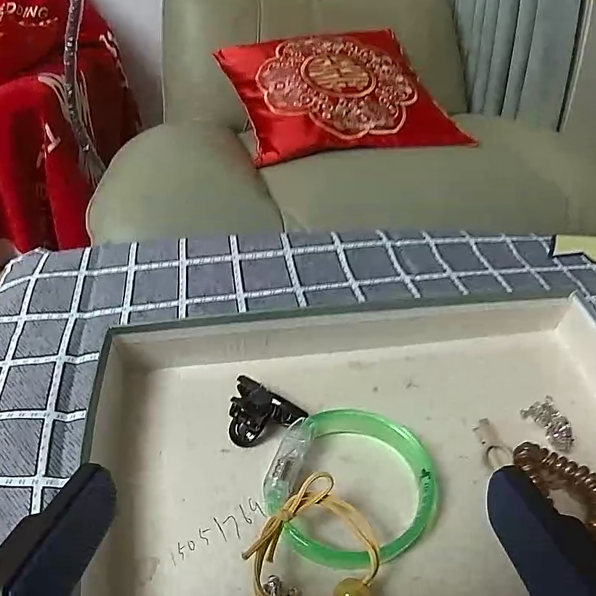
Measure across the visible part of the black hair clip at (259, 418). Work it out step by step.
True size: about 3.0 cm
Edge pixels: (244, 447), (275, 392)
Size in the image = sqrt((275 - 244)^2 + (447 - 392)^2) = 63 px
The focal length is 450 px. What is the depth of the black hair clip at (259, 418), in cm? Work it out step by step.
Distance = focal length * true size / size in the image = 450 * 3.0 / 63 = 21.4 cm
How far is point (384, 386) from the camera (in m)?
0.238
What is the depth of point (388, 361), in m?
0.251
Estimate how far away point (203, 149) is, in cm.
64.3
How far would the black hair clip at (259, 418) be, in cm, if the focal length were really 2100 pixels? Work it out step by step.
Distance = focal length * true size / size in the image = 2100 * 3.0 / 63 = 100.0 cm
